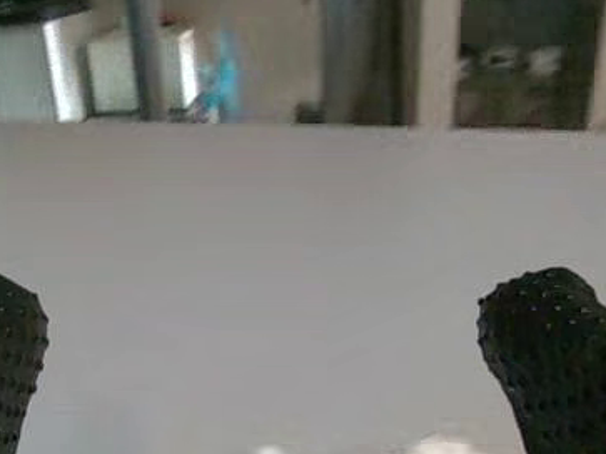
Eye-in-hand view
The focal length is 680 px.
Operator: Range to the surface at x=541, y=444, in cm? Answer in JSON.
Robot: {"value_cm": 9.2}
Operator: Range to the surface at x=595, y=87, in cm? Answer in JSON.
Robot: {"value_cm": 117.7}
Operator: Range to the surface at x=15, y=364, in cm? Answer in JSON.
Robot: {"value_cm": 8.5}
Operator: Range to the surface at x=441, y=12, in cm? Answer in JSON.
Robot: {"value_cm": 114.6}
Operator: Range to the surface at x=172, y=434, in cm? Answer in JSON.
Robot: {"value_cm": 20.9}
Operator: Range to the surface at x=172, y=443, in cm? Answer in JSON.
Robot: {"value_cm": 20.5}
